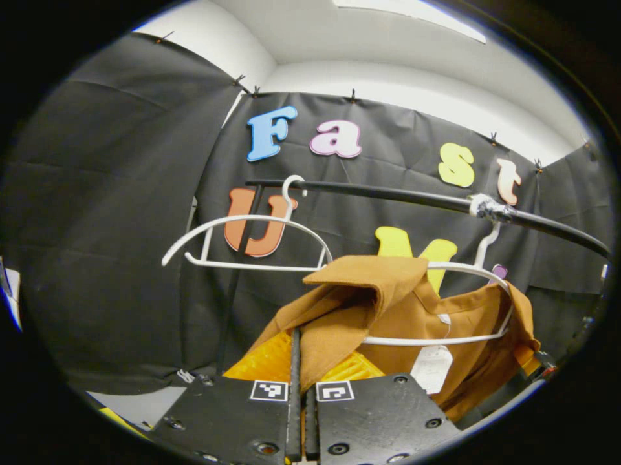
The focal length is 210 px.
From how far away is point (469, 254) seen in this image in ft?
1.995

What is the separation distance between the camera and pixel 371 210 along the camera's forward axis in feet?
2.407

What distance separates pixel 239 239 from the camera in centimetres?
79.6

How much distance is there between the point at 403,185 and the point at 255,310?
80.2 cm

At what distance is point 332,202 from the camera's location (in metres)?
0.772

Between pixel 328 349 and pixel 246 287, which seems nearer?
pixel 328 349

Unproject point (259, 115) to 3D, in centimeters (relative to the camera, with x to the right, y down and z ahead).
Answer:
(-27.3, -72.2, 92.6)

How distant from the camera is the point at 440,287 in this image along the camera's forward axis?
0.647m

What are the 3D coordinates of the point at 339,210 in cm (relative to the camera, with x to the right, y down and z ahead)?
(10.8, -9.2, 76.4)

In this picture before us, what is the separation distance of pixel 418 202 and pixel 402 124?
2.552ft

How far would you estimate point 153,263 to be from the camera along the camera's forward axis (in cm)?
66.1

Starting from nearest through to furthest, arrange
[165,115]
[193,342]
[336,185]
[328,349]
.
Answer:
[328,349] < [336,185] < [165,115] < [193,342]

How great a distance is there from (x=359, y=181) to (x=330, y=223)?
22.2 centimetres

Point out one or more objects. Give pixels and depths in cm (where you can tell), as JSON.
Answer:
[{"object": "empty white hanger", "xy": [242, 223]}, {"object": "black rail", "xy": [384, 194], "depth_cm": 24.7}, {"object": "white tag", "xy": [431, 367]}, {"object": "brown jacket", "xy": [403, 303]}]

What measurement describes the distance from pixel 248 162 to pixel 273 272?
588mm

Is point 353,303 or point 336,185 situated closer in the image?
point 353,303

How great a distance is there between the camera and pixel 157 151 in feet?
2.059

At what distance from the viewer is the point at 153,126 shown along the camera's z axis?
57.8 cm
